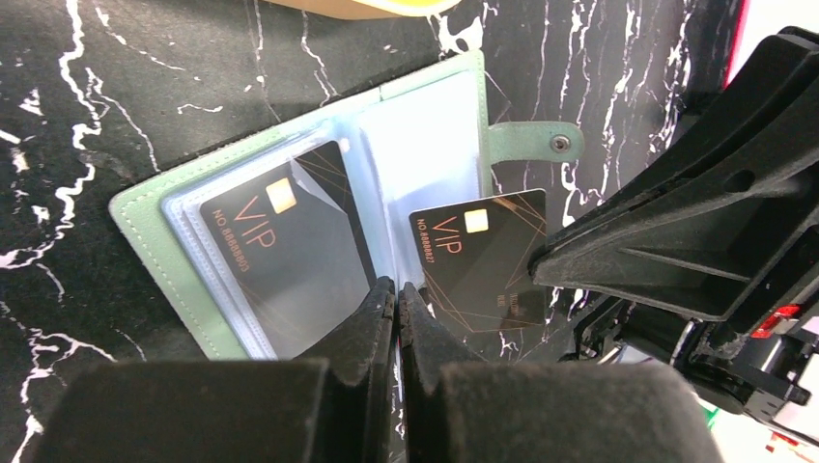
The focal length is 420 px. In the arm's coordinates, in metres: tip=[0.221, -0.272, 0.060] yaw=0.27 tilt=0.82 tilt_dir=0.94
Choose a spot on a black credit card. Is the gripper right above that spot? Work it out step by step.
Black credit card: pixel (479, 236)
Where the gripper would land: (345, 254)
Offset right in the image ≈ 0.043 m
Offset up in the image ≈ 0.008 m
Image right, in the arm's axes = (cos(yaw), sin(yaw)) = (cos(0.27), sin(0.27)) = (0.964, 0.267)
Image up, in the arm's axes = (-sin(yaw), cos(yaw)) = (-0.267, 0.964)
Move = offset right × image right + offset up × image up = 0.043 × (0.964, 0.267) + 0.008 × (-0.267, 0.964) = (0.039, 0.019) m
Goal = tip + move = (0.221, -0.272) + (0.039, 0.019) = (0.260, -0.253) m
Distance to move = √(0.039² + 0.019²) = 0.043 m
Lined up (within 0.02 m)? 0.043 ≥ 0.02, so no
